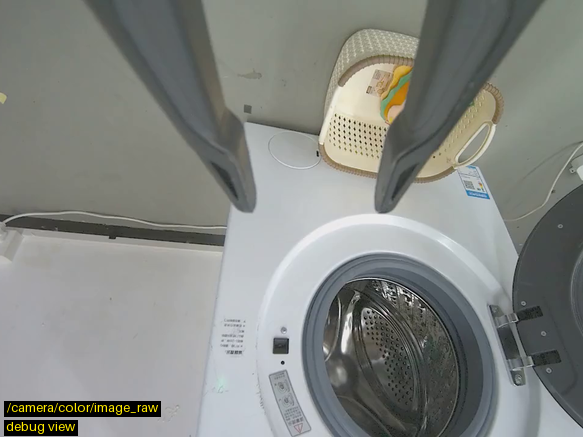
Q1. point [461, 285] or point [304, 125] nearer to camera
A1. point [461, 285]

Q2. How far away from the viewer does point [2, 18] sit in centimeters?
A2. around 52.6 cm

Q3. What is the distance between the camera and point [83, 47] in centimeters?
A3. around 57.2 cm

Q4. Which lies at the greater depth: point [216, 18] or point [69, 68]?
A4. point [69, 68]

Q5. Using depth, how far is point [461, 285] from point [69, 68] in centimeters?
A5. around 87.1 cm

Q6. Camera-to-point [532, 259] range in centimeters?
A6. around 49.1 cm

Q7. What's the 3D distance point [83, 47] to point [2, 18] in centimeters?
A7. around 12.7 cm

